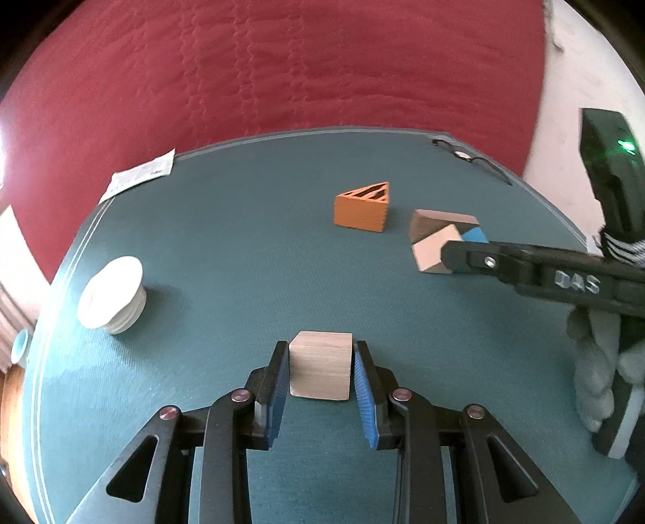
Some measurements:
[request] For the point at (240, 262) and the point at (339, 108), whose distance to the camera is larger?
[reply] the point at (339, 108)
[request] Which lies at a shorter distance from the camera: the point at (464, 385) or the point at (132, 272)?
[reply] the point at (464, 385)
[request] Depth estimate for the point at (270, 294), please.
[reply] 0.161 m
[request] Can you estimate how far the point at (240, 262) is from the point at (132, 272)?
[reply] 0.086 m
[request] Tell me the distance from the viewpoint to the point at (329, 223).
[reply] 0.214 m
